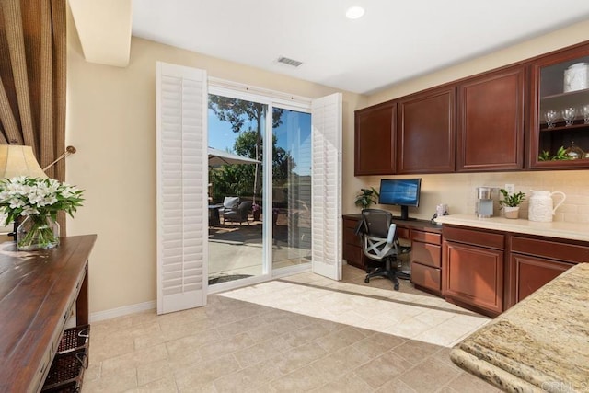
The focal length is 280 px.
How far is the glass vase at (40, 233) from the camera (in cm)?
155.3
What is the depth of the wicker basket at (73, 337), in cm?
142.3
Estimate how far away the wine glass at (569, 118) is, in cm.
239.5
